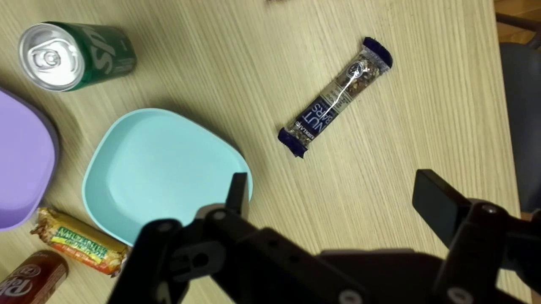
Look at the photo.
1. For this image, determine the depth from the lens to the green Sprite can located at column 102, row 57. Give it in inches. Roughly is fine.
11 inches
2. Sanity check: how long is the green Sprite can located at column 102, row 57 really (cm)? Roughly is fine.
11 centimetres
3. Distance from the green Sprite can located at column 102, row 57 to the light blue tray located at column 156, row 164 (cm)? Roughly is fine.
16 centimetres
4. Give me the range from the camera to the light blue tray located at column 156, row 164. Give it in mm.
393 millimetres
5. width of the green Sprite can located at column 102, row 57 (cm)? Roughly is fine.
6 centimetres
